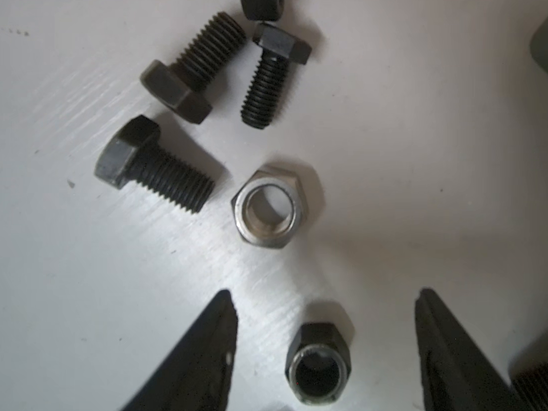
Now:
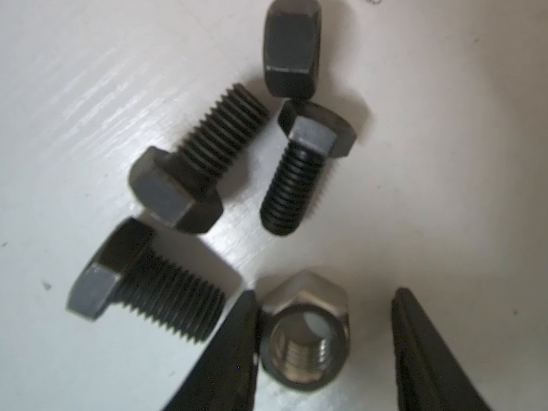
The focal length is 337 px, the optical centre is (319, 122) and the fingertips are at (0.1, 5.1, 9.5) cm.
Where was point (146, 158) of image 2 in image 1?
[153, 65]
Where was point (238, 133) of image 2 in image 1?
[223, 47]
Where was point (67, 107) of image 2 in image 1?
[86, 39]
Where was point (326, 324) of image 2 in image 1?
[284, 198]
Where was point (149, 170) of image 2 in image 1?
[156, 69]
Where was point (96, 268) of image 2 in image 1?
[117, 141]
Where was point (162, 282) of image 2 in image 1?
[165, 163]
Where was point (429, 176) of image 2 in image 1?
[371, 86]
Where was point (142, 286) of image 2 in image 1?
[150, 163]
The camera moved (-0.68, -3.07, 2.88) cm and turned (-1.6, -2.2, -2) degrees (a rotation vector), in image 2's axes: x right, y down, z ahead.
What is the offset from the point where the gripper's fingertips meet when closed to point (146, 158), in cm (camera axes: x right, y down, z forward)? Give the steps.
Same point in image 1: (153, 65)
Lens distortion: small
Without the rotation = (153, 65) rotated by (1.6, 2.2, 2) degrees = (170, 51)
Parallax in y = 51 − 158 = -107 px
Pixels from centre = 51 − 122 = -71 px
Depth = (focal length × move down − pixels from centre × move ahead) ÷ parallax = (337 × (-3.07) − (-71) × 2.88) ÷ (-107) = (-1034.59 − (-204.48)) ÷ (-107) = -830.11 ÷ (-107) = 7.8 cm
Right of the camera = (x − centre x) × depth ÷ focal length = (146 − 319) × 7.8 ÷ 337 = -4.0 cm
Down from the camera = (y − centre y) × depth ÷ focal length = (158 − 122) × 7.8 ÷ 337 = 0.8 cm
From the fingertips = (right, down, depth) − fingertips = (-4.0, 0.8, 7.8) − (0.1, 5.1, 9.5) = (-4.1, -4.3, -1.7) cm
Would closing now pinch that exact spot? no
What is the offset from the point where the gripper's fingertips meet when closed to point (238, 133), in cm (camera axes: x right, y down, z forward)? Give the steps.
Same point in image 1: (223, 47)
Lens distortion: small
Without the rotation = (223, 47) rotated by (1.6, 2.2, 2) degrees = (239, 35)
Parallax in y = 35 − 133 = -98 px
Pixels from centre = 35 − 122 = -87 px
Depth = (focal length × move down − pixels from centre × move ahead) ÷ parallax = (337 × (-3.07) − (-87) × 2.88) ÷ (-98) = (-1034.59 − (-250.56)) ÷ (-98) = -784.03 ÷ (-98) = 8.0 cm
Right of the camera = (x − centre x) × depth ÷ focal length = (238 − 319) × 8.0 ÷ 337 = -1.9 cm
Down from the camera = (y − centre y) × depth ÷ focal length = (133 − 122) × 8.0 ÷ 337 = 0.3 cm
From the fingertips = (right, down, depth) − fingertips = (-1.9, 0.3, 8.0) − (0.1, 5.1, 9.5) = (-2.0, -4.8, -1.5) cm
Would closing now pinch that exact spot? no
